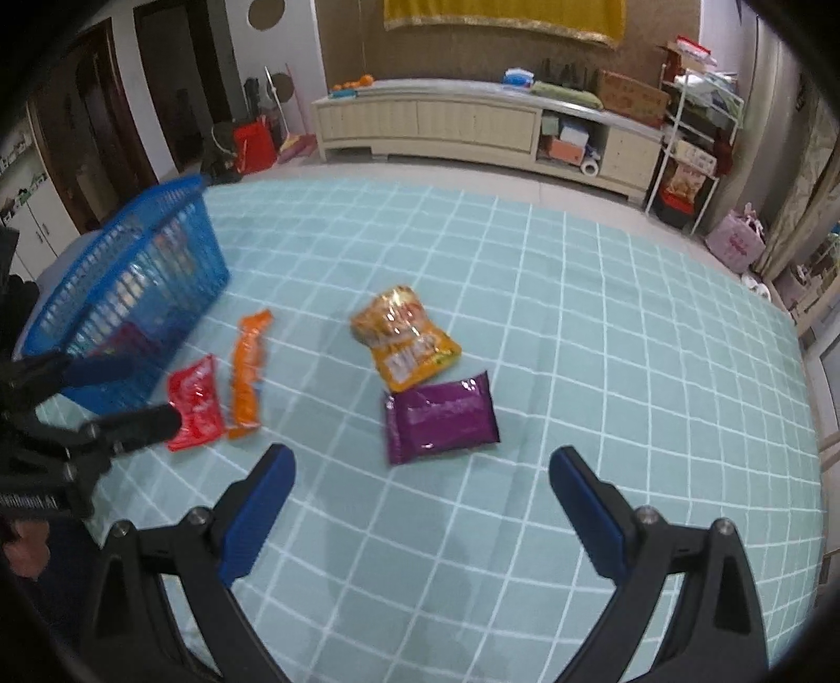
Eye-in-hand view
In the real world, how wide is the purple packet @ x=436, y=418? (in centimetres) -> ~4.4 centimetres.
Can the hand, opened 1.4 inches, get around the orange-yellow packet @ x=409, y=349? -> No.
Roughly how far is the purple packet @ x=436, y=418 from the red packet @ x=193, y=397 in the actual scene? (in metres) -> ~0.200 metres.
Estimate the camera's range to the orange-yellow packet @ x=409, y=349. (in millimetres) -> ~235 millimetres.
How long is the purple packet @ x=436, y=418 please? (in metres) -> ~0.070 metres.
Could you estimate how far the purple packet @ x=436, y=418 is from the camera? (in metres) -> ~0.202 metres.
